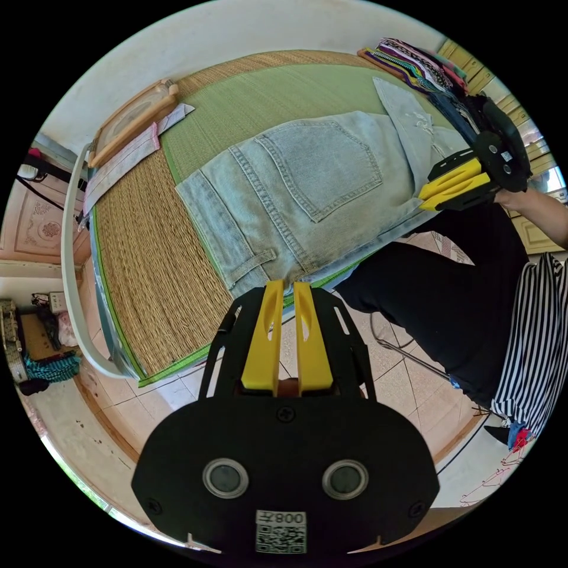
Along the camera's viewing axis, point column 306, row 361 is 7.0 centimeters out.
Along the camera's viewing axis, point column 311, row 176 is 25.0 centimeters out.
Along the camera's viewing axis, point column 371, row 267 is 31.7 centimeters out.
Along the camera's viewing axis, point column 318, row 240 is 25.6 centimeters out.
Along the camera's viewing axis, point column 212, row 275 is 26.4 centimeters out.
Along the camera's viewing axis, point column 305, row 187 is 25.0 centimeters out.
